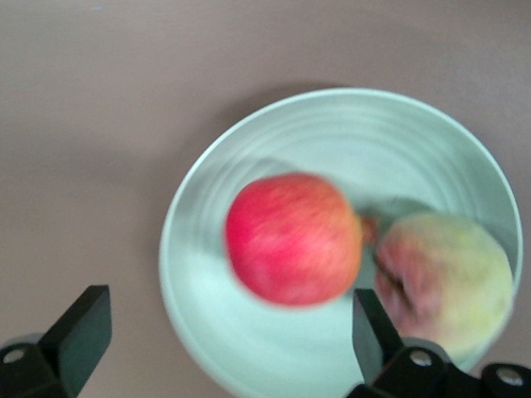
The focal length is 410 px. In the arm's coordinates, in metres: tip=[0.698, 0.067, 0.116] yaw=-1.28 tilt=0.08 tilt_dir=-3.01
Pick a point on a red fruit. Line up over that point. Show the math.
Red fruit: at (294, 233)
Going straight down, the gripper lands at: (241, 246)
Gap right in the image ≈ 0.027 m
Gap up in the image ≈ 0.009 m
Image right, in the arm's axes = (cos(yaw), sin(yaw)) = (cos(-1.28), sin(-1.28)) = (0.287, -0.958)
Image up, in the arm's axes = (-sin(yaw), cos(yaw)) = (0.958, 0.287)
Move = gap right · image right + gap up · image up = 0.027 · (0.287, -0.958) + 0.009 · (0.958, 0.287) = (0.016, -0.023) m
Goal = tip + move = (0.698, 0.067) + (0.016, -0.023) = (0.714, 0.044) m
Distance to move = √(0.016² + (-0.023)²) = 0.028 m
Lined up before moving (within 0.02 m)? 0.028 ≥ 0.02, so no
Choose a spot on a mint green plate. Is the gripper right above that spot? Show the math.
Mint green plate: at (398, 155)
Going straight down, the gripper lands at: (241, 246)
Gap right in the image ≈ 0.097 m
Gap up in the image ≈ 0.034 m
Image right, in the arm's axes = (cos(yaw), sin(yaw)) = (cos(-1.28), sin(-1.28)) = (0.287, -0.958)
Image up, in the arm's axes = (-sin(yaw), cos(yaw)) = (0.958, 0.287)
Move = gap right · image right + gap up · image up = 0.097 · (0.287, -0.958) + 0.034 · (0.958, 0.287) = (0.060, -0.083) m
Goal = tip + move = (0.698, 0.067) + (0.060, -0.083) = (0.758, -0.016) m
Distance to move = √(0.060² + (-0.083)²) = 0.102 m
Lined up (within 0.02 m)? 0.102 ≥ 0.02, so no
